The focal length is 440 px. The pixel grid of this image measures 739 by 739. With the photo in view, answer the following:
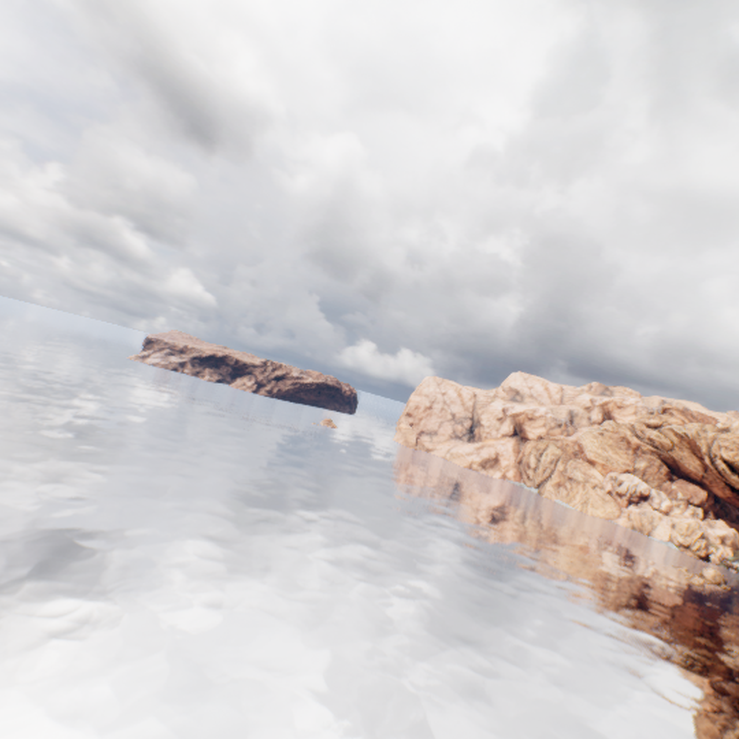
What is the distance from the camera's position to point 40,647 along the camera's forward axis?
2983 centimetres

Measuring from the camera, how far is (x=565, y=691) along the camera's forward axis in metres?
39.2

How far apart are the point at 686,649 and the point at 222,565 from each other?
2226 inches

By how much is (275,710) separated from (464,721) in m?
13.7

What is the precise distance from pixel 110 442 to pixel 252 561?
40.0 m

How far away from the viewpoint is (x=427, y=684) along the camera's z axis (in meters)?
35.6

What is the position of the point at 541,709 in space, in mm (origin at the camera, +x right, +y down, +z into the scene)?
(13966, 27384, 36122)

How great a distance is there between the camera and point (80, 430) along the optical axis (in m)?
75.7

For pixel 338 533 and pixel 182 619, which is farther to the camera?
pixel 338 533

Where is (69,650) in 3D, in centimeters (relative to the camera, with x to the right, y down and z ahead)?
(-1902, 1795, 3018)

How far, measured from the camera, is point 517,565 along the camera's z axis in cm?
6746

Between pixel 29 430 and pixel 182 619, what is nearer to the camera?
pixel 182 619

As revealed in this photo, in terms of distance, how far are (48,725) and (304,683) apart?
14.8 metres

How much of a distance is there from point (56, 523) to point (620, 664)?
5880 centimetres

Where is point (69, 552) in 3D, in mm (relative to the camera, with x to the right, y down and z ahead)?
(-26090, 15989, 40877)

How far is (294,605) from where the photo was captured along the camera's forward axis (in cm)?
4166

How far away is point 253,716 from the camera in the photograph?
28737 mm

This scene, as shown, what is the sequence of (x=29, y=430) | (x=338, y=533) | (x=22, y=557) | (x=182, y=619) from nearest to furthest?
1. (x=182, y=619)
2. (x=22, y=557)
3. (x=338, y=533)
4. (x=29, y=430)

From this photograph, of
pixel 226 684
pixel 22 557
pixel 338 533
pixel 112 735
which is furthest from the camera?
pixel 338 533

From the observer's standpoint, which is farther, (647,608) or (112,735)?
(647,608)

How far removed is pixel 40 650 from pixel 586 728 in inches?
1556

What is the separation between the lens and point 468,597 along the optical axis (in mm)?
52576

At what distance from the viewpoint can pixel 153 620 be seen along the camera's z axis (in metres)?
34.9
